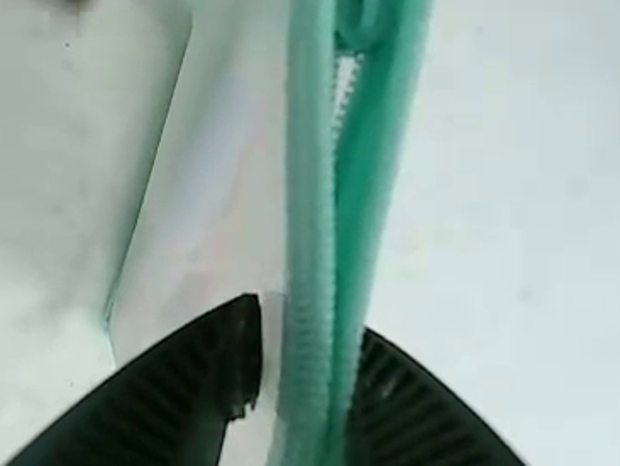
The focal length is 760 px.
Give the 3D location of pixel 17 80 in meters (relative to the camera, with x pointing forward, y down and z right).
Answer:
(0.241, -0.048, -0.093)

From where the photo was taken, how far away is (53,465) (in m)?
0.094

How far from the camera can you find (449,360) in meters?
0.340

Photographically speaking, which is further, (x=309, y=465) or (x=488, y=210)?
(x=488, y=210)

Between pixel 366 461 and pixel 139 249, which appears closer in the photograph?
pixel 366 461

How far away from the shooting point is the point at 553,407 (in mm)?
373

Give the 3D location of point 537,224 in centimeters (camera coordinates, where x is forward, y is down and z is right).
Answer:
(33.5, -0.4, 10.0)

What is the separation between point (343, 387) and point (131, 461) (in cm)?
3.7

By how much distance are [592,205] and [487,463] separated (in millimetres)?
273

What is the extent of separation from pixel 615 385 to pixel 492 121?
0.162 meters

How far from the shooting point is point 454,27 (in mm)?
290

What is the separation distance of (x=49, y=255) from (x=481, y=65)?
17.7cm

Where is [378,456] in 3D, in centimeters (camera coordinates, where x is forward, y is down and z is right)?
(9.6, 2.8, 0.9)

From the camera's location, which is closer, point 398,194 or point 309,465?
point 309,465

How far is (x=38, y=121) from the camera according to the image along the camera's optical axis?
0.247 m

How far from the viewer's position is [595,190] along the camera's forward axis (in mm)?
341

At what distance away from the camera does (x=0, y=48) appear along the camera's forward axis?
23.6cm

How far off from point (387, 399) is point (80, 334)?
7.42 inches

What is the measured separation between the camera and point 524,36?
0.994ft

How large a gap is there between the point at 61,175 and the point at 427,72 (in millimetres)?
140

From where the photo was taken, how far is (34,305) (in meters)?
0.264
